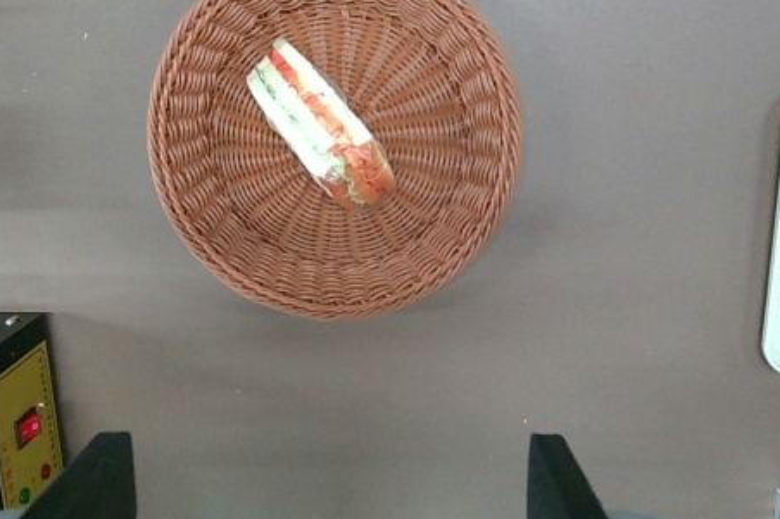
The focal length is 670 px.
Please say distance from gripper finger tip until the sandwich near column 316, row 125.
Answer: About 337 mm
